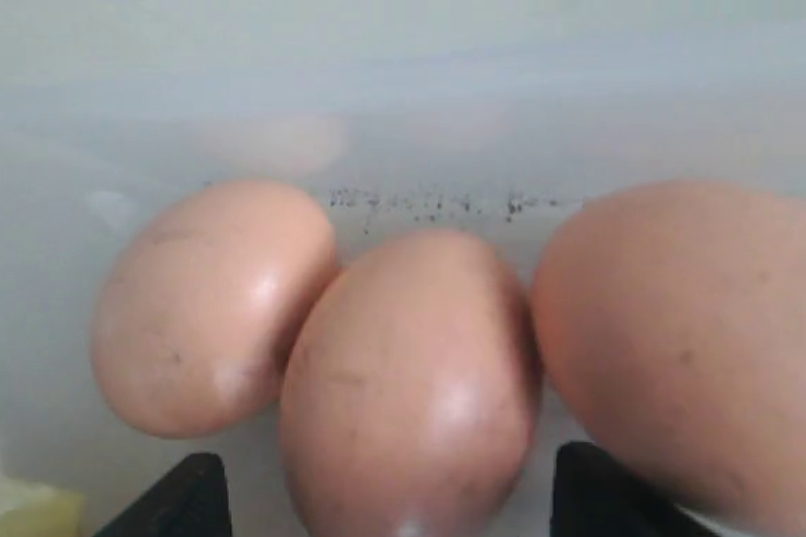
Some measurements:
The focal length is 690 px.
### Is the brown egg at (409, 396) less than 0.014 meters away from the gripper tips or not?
No.

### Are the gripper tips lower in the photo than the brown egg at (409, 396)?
Yes.

